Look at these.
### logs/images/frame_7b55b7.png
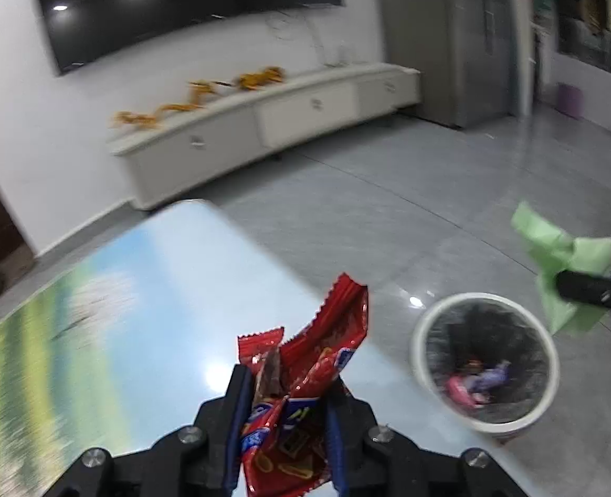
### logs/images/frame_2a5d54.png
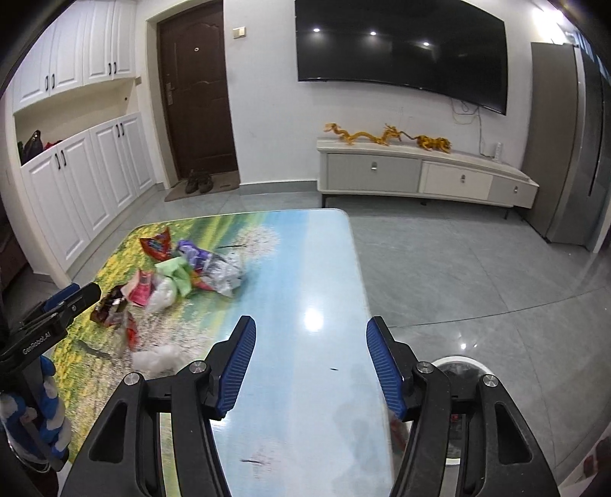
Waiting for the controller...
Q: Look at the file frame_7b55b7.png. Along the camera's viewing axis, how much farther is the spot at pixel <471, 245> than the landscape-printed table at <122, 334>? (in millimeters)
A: around 724 millimetres
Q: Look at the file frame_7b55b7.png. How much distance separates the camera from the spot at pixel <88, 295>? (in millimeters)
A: around 320 millimetres
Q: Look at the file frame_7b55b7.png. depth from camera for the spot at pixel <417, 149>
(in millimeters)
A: around 1641 millimetres
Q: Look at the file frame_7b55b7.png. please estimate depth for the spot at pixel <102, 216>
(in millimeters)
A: around 1382 millimetres
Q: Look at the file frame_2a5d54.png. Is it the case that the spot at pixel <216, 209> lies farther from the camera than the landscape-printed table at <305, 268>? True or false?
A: true
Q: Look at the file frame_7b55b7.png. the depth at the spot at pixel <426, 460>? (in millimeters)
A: around 68 millimetres
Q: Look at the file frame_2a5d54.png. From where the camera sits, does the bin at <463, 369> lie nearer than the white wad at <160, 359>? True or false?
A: false
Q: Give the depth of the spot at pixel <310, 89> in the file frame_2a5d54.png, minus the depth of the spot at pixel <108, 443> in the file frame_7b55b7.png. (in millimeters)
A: 1049 millimetres
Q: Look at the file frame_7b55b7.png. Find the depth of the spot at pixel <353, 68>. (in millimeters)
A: around 1698 millimetres
